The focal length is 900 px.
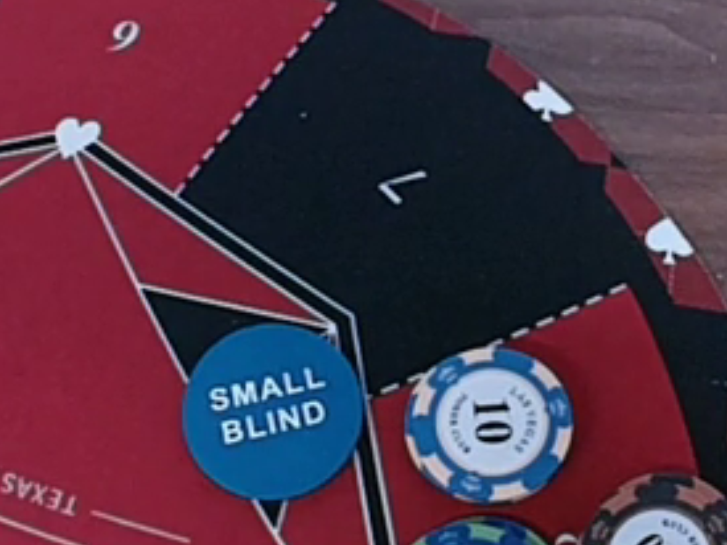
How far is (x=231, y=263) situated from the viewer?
0.850 feet

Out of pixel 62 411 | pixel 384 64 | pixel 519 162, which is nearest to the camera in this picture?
pixel 62 411

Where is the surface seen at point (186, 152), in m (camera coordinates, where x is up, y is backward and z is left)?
(0.037, -0.278, 0.056)

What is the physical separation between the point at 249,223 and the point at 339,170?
0.103 feet

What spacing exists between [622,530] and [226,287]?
0.127 metres

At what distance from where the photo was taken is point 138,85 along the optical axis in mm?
291

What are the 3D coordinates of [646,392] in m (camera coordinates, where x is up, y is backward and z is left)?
(-0.033, -0.230, -0.075)

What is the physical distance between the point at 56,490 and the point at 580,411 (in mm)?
143

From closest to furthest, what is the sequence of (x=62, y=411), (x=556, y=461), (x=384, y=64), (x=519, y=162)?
(x=556, y=461) < (x=62, y=411) < (x=519, y=162) < (x=384, y=64)

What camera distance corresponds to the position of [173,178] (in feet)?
0.899

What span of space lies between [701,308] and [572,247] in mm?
41

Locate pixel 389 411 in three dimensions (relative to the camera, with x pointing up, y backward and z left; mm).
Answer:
(-37, -236, -7)

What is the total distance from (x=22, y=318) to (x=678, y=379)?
18.9cm

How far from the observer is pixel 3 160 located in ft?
0.930

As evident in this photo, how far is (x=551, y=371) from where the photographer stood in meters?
0.225

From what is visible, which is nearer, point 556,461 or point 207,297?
point 556,461

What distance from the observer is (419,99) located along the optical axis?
27.8 centimetres

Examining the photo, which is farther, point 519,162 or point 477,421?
point 519,162

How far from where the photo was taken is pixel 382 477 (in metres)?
0.228

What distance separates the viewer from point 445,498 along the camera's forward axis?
0.224m

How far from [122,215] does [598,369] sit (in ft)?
0.484

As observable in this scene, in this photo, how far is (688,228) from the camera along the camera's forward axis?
0.252 m
